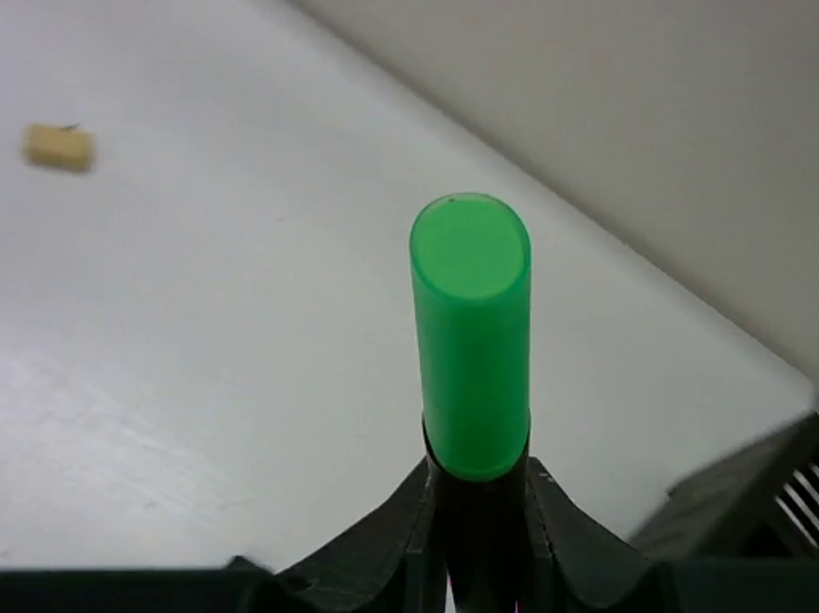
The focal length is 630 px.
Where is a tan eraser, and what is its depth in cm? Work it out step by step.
Pixel: (50, 144)
Opposite edges: (55, 167), (61, 126)
Size in pixels = √((61 − 55)² + (167 − 126)²) = 41 px
Real size ≈ 2.6 cm
Distance = focal length × real size ÷ size in pixels = 630 × 2.6 ÷ 41 = 40.0 cm
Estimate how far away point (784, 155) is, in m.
0.50
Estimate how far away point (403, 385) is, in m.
0.42
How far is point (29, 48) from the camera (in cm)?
42.2
